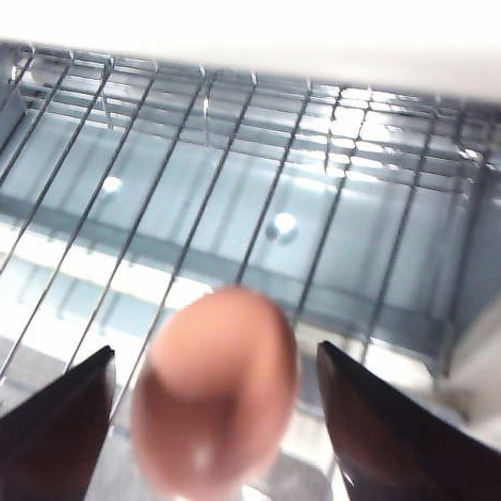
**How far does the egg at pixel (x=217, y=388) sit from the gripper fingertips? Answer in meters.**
0.014

